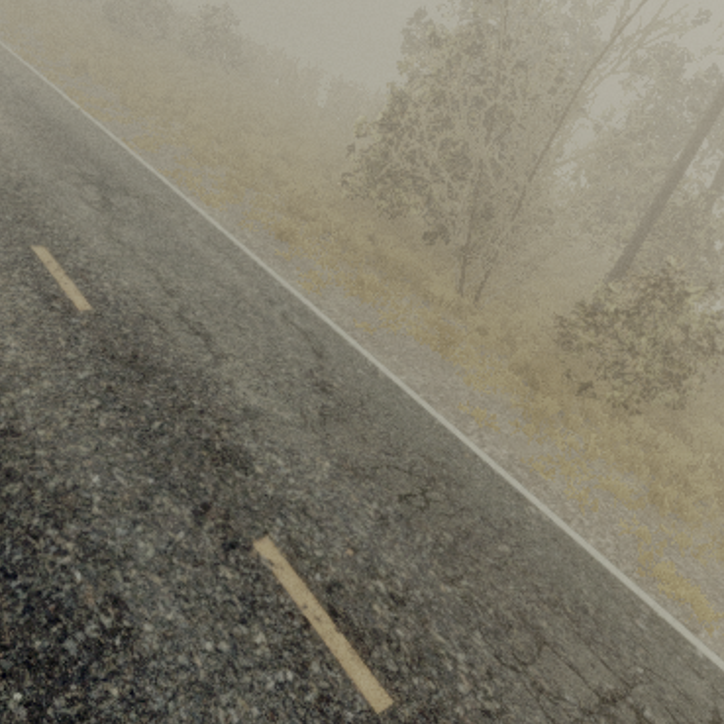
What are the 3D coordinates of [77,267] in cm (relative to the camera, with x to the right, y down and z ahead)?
(-394, -132, 882)

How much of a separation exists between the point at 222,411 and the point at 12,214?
203 inches

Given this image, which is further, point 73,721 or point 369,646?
point 369,646

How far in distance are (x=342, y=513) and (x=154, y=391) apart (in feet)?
8.24

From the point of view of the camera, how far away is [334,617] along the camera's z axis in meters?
5.30

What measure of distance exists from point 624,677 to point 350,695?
9.00ft

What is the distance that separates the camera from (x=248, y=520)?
19.3 feet

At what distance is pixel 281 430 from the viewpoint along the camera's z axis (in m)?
7.21

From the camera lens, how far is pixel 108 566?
507 cm

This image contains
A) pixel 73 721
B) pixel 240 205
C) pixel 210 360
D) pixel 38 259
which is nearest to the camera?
pixel 73 721

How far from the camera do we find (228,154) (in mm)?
16698

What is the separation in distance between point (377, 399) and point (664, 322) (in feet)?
16.7

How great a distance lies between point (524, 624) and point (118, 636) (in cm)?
356

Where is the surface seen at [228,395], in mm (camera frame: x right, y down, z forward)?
(-1557, 378, 7450)

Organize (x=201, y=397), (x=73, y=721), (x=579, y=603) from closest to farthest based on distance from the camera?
(x=73, y=721), (x=579, y=603), (x=201, y=397)

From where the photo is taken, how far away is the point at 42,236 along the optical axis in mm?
9254

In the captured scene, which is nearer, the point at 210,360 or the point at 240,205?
the point at 210,360

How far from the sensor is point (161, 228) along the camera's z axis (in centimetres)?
1102

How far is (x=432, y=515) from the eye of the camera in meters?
6.85

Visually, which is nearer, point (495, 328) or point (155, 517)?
point (155, 517)

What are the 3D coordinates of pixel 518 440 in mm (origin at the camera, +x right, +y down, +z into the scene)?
(2338, 1148, 9276)

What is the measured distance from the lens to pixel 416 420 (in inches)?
333

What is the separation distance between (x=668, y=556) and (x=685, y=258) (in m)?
8.89
